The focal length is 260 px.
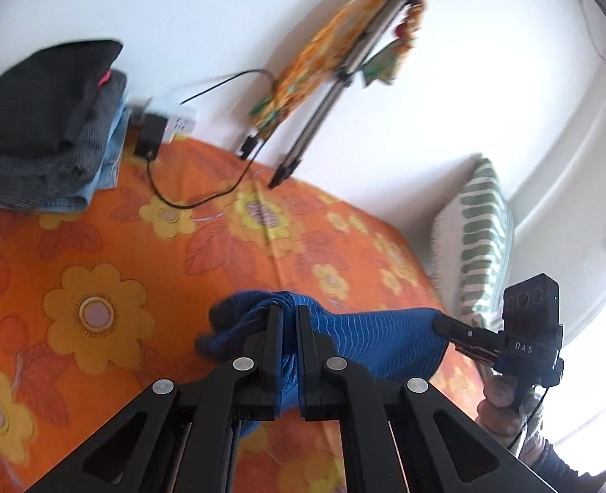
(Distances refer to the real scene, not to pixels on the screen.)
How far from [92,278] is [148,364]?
96 millimetres

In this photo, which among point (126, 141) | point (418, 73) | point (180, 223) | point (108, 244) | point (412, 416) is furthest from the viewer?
point (418, 73)

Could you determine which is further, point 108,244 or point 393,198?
point 393,198

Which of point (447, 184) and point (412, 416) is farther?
point (447, 184)

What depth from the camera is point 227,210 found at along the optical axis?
1.189 feet

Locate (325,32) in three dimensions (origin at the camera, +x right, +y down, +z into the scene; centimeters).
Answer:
(4.5, -36.1, 32.5)

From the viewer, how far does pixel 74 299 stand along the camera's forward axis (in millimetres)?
152

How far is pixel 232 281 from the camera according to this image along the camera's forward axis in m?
0.282

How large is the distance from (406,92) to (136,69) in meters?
0.561

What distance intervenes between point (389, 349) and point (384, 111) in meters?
0.520

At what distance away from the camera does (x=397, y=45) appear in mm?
334

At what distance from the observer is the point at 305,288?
1.153 ft

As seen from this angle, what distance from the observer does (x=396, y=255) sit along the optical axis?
0.669 metres

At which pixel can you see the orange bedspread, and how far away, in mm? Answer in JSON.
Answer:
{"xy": [125, 239], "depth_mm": 225}

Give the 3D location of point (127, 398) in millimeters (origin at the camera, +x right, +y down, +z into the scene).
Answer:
(-129, 116, 135)

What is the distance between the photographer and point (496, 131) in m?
0.626

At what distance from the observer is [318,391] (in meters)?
0.071
